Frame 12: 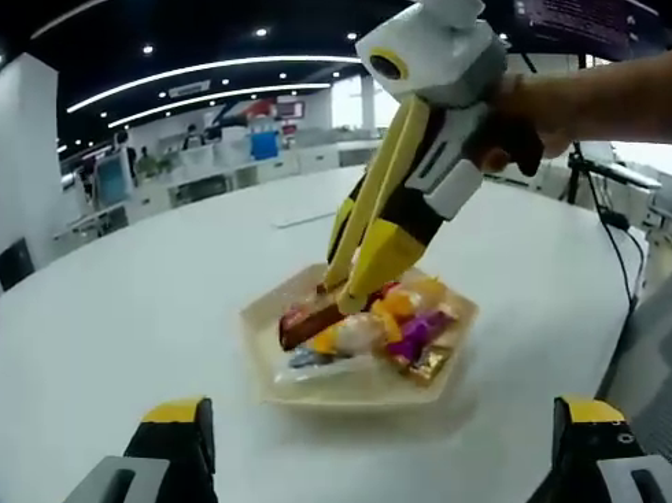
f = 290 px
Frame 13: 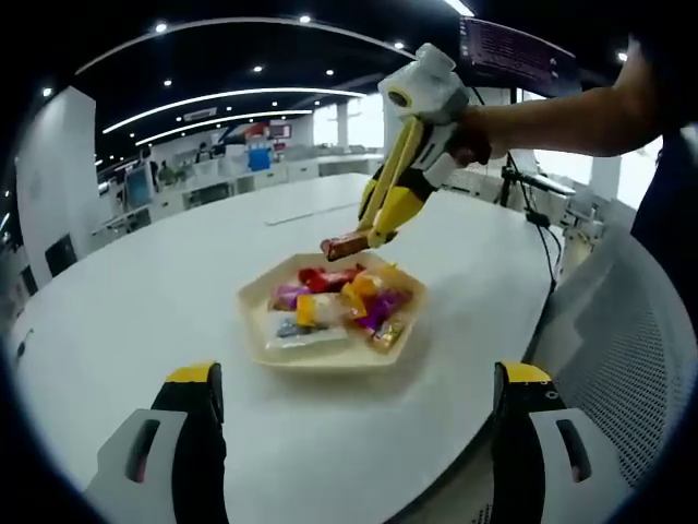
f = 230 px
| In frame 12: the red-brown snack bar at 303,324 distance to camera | 17.4 centimetres. |
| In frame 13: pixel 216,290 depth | 30.7 centimetres. |
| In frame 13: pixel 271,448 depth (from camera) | 12.6 centimetres. |
